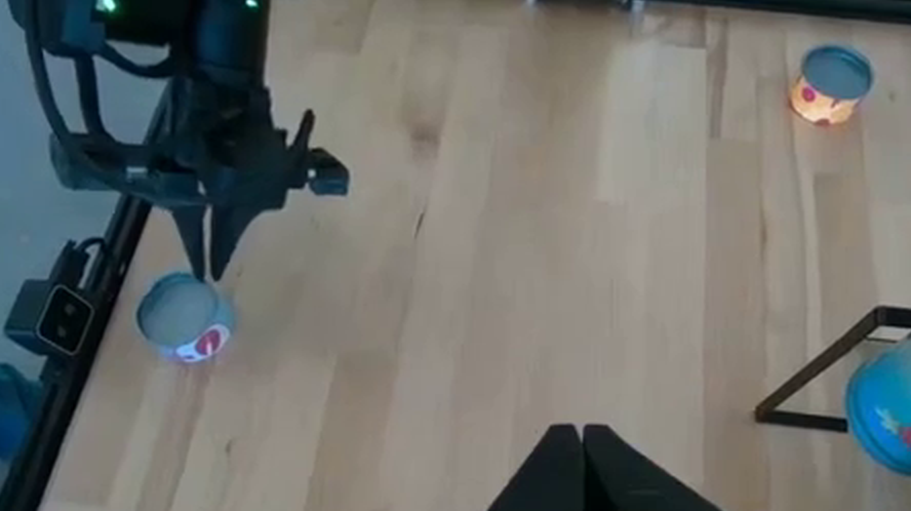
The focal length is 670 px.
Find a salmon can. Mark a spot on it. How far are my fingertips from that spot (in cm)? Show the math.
Where the fingertips would meet: at (571, 466), depth ≈ 10.9 cm
Salmon can: at (183, 315), depth ≈ 50.2 cm
Ahead = object depth - fingertip depth = 50.2 - 10.9 = 39.3 cm
Right of the fingertips ≈ -25.4 cm
Down from the fingertips ≈ -4.6 cm
Total distance = sqrt(ahead^2 + right^2 + down^2) = sqrt(39.3^2 + (-25.4)^2 + (-4.6)^2) = 47.0 cm
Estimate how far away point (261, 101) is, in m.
0.411
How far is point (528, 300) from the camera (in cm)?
53.8
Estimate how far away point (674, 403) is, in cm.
50.7
